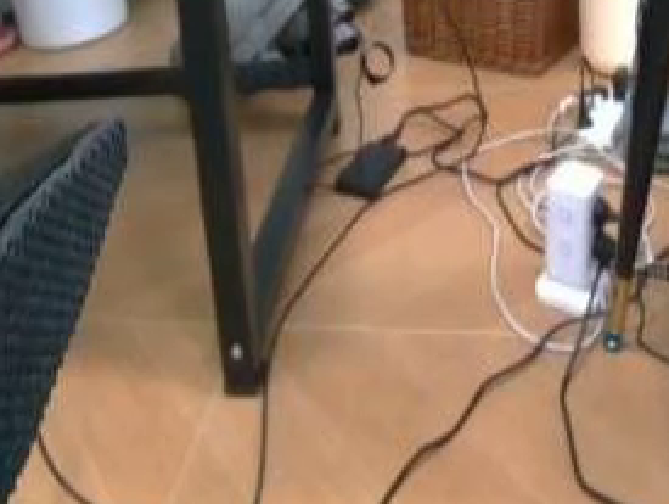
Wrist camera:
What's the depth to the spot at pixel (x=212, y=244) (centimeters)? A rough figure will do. It's 110 cm away.
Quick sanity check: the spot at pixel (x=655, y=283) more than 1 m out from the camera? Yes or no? Yes.
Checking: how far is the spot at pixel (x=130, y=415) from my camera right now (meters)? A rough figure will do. About 1.20 m.
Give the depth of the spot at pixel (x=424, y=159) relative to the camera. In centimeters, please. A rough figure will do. 167 cm, roughly.
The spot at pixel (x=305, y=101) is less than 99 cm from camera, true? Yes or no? No.
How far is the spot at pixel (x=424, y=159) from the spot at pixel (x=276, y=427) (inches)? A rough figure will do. 27 in or so.
